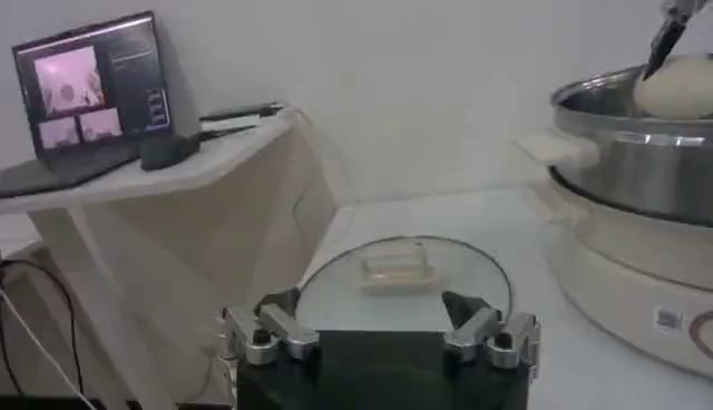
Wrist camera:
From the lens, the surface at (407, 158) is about 75 centimetres away.
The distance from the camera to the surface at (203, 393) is 120 centimetres.
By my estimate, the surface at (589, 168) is 31 centimetres from the camera.
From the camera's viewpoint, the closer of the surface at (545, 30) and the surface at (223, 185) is the surface at (545, 30).
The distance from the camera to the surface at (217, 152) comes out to 56 centimetres.
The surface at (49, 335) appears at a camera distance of 117 centimetres.
